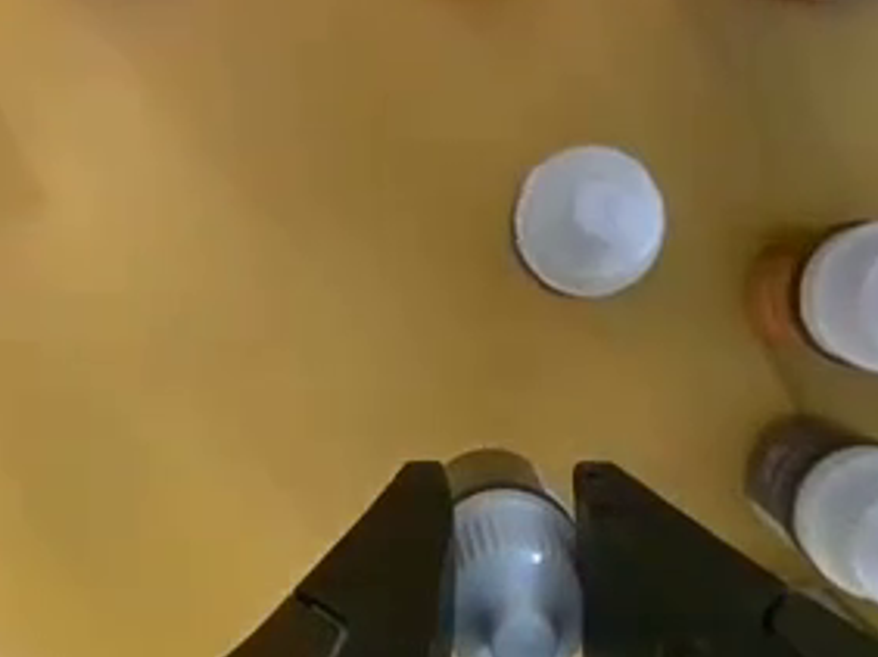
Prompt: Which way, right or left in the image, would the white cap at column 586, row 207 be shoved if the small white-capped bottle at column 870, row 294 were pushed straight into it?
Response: Left.

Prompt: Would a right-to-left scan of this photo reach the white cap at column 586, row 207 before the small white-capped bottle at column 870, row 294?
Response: No.

